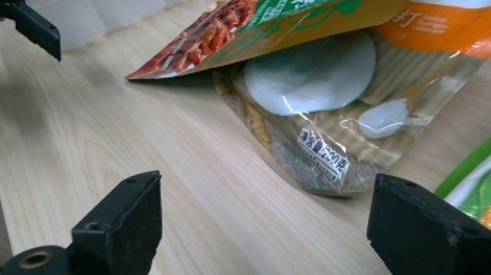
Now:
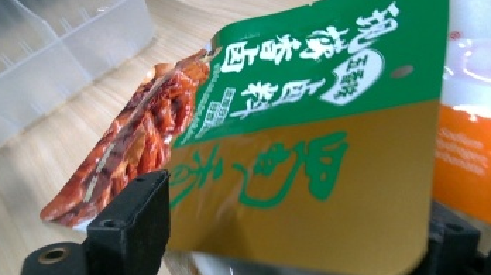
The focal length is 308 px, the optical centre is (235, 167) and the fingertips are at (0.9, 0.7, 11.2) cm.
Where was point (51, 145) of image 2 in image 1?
[129, 43]
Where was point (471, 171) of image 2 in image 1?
[437, 33]
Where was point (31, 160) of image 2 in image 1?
[113, 52]
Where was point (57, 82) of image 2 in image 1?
[133, 7]
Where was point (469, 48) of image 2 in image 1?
out of view
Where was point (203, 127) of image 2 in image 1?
[261, 21]
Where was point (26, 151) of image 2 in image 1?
[108, 47]
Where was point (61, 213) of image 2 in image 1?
[143, 75]
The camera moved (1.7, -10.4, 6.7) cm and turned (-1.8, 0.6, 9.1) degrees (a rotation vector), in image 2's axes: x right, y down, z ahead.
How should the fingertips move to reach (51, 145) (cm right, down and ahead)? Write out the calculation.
Match in image 1: (129, 43)
Lens distortion: small
Corrected for the turn = (129, 43) rotated by (1.8, -0.6, -9.1) degrees = (105, 50)
Shift in y = 50 - 145 = -95 px
Pixels from centre = 50 - 167 = -117 px
Depth = (focal length · move down - pixels from centre · move ahead) / shift = (308 · (-10.4) - (-117) · 6.7) / (-95) = (-3203.2 - (-783.9)) / (-95) = -2419.3 / (-95) = 25.5 cm
Right of the camera ≈ -15.4 cm
Down from the camera ≈ -1.8 cm
Offset = (right, down, depth) - fingertips = (-15.4, -1.8, 25.5) - (0.9, 0.7, 11.2) = (-16.3, -2.5, 14.3) cm
Would the fingertips close on that exact spot? no
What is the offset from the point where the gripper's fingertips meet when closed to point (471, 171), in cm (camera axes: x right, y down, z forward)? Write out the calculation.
Match in image 1: (437, 33)
Lens distortion: small
Corrected for the turn = (437, 33) rotated by (1.8, -0.6, -9.1) degrees = (411, -8)
Shift in y = -8 - 171 = -179 px
Pixels from centre = -8 - 167 = -175 px
Depth = (focal length · move down - pixels from centre · move ahead) / shift = (308 · (-10.4) - (-175) · 6.7) / (-179) = (-3203.2 - (-1172.5)) / (-179) = -2030.7 / (-179) = 11.3 cm
Right of the camera = (x - centre x) · depth / focal length = (471 - 235) · 11.3 / 308 = 8.7 cm
Down from the camera = (y - centre y) · depth / focal length = (171 - 167) · 11.3 / 308 = 0.1 cm
Offset = (right, down, depth) - fingertips = (8.7, 0.1, 11.3) - (0.9, 0.7, 11.2) = (7.8, -0.6, 0.1) cm
Would the fingertips close on that exact spot? no
